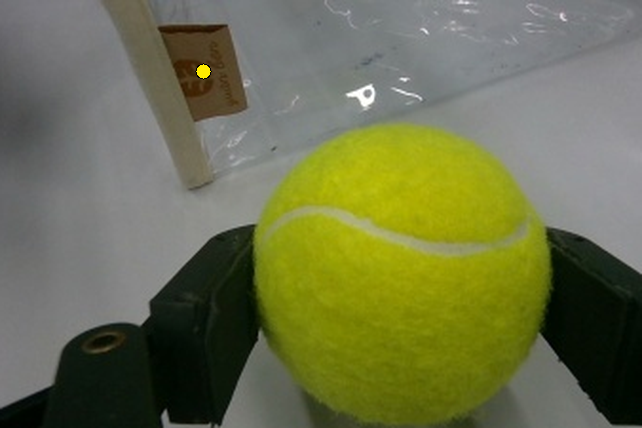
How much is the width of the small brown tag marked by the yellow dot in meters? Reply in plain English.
The small brown tag marked by the yellow dot: about 0.018m.

